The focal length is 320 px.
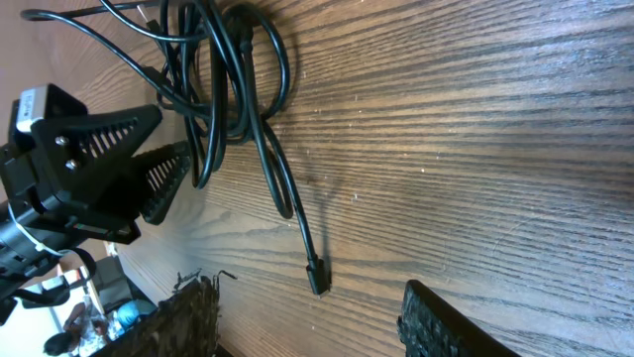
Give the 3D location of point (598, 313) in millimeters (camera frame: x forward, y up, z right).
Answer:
(108, -47, 97)

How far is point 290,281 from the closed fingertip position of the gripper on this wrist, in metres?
0.155

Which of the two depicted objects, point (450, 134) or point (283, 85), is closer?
point (450, 134)

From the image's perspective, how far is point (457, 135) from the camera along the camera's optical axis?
0.409 ft

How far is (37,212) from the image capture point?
7.71 inches

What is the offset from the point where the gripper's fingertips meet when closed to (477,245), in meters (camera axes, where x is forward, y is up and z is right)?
(0.036, 0.007, 0.067)

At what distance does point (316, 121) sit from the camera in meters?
0.175

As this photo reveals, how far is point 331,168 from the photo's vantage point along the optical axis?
0.178m

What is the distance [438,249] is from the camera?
145 millimetres

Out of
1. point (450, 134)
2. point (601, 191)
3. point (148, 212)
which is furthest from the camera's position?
point (148, 212)

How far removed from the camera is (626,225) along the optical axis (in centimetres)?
9.7

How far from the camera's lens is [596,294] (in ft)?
0.351

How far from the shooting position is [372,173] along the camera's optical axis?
0.519 ft

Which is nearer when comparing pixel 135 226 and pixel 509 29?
pixel 509 29

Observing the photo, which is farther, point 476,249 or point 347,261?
point 347,261

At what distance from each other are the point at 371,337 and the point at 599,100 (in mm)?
165

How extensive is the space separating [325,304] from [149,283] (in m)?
0.519

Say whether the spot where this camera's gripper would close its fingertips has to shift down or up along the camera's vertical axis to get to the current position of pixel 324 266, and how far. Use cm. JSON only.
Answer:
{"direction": "down", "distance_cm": 2.3}

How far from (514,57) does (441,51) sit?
25 mm

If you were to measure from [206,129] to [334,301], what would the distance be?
0.168 m

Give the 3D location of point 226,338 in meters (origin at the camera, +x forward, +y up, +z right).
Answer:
(0.385, -0.194, -0.106)

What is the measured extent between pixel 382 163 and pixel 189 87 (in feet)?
0.560

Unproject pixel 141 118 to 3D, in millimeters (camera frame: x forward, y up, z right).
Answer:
(224, 41, -121)

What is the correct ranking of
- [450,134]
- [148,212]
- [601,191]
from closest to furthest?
[601,191]
[450,134]
[148,212]

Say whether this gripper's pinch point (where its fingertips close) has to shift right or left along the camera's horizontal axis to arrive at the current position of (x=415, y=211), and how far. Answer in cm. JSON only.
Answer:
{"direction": "right", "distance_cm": 4.7}

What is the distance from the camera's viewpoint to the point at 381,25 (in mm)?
133

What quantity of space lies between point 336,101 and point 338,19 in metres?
0.037
